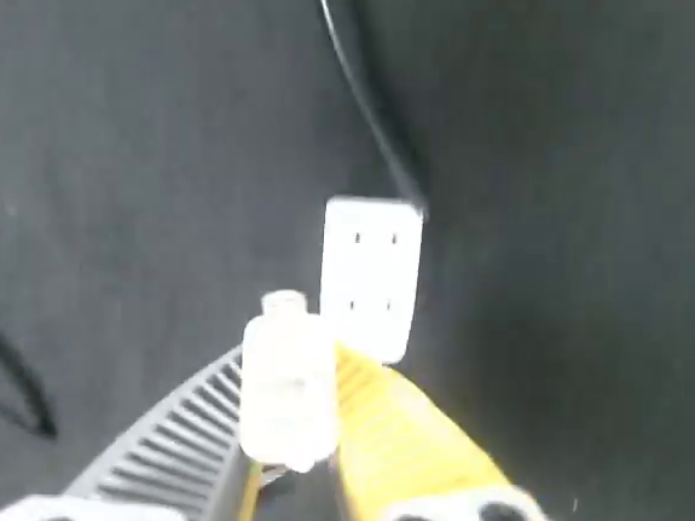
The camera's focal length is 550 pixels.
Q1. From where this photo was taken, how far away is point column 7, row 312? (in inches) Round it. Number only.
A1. 8

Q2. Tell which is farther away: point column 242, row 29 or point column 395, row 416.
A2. point column 242, row 29

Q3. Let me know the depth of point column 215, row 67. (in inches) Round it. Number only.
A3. 7

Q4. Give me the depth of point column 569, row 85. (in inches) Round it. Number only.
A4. 7

